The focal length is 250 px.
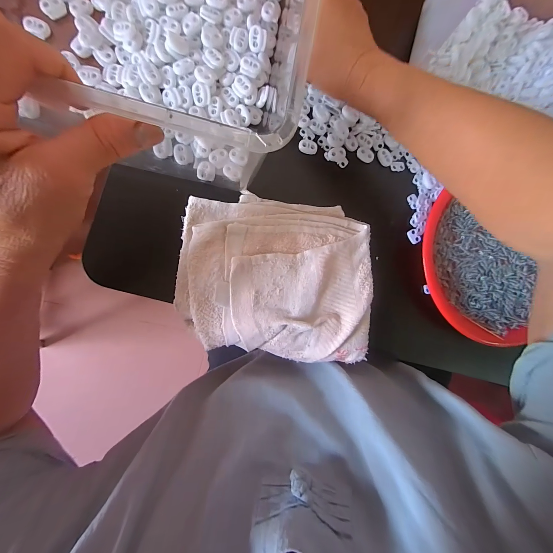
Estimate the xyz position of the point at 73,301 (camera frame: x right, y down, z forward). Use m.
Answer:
(-0.778, 0.095, 0.942)

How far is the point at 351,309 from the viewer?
280mm

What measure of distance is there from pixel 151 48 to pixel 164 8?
44mm

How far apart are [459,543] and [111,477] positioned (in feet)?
0.82

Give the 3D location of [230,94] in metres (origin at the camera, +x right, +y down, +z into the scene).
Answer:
(-0.050, -0.197, 0.267)

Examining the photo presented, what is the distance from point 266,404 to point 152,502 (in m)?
0.12

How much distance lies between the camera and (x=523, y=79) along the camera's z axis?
12.51 inches

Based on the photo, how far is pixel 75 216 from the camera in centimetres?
15.3

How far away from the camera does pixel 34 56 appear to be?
11.3 centimetres

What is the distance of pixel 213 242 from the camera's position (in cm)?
25.6

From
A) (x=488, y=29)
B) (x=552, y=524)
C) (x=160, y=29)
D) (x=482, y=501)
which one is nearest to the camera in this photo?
(x=552, y=524)

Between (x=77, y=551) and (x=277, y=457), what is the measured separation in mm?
141

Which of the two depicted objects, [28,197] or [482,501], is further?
[482,501]

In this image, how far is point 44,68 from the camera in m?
0.12

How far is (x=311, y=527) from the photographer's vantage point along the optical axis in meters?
0.16

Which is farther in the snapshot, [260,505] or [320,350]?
[320,350]

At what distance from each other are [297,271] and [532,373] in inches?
7.81

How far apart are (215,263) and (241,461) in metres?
0.18

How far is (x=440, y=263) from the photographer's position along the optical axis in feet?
1.02

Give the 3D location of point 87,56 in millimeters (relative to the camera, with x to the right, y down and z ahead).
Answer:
(-198, -230, 258)

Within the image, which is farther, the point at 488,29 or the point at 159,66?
the point at 488,29

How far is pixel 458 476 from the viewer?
0.16m

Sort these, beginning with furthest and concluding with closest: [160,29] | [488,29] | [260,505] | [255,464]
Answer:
1. [488,29]
2. [160,29]
3. [255,464]
4. [260,505]
